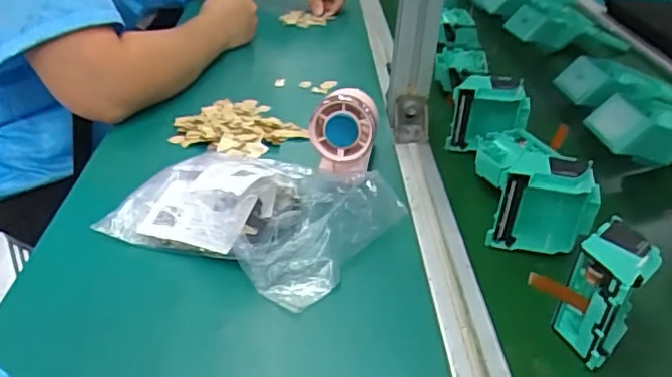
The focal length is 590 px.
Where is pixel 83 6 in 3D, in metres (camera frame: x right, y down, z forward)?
(-0.249, -0.180, 0.585)

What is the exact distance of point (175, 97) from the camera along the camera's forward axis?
688 millimetres

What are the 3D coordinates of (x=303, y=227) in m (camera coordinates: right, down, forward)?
(-0.024, 0.029, 0.442)

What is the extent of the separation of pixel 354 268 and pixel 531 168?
6.26 inches

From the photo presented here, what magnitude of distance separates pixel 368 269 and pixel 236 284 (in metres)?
0.10

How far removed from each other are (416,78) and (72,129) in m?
0.46

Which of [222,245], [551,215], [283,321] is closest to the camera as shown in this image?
[283,321]

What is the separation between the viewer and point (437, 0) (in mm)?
635

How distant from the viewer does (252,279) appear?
0.43 metres

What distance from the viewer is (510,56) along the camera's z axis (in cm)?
96.7

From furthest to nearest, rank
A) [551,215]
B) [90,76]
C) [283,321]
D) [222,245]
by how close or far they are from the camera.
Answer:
[90,76] → [551,215] → [222,245] → [283,321]

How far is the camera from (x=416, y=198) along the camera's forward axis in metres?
0.55

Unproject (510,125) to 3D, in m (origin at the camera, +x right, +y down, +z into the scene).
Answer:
(0.183, -0.066, 0.622)

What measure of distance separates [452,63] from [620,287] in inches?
18.76

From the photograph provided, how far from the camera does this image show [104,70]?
58.0 centimetres

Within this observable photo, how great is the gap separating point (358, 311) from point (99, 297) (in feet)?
0.62

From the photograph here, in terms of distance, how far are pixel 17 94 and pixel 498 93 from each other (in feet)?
1.92

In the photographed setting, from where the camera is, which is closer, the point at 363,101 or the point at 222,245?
the point at 222,245

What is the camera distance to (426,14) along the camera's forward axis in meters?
0.63

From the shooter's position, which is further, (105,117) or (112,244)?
(105,117)

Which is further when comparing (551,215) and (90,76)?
(90,76)

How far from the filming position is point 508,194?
1.555ft

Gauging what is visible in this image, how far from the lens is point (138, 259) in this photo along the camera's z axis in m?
0.45
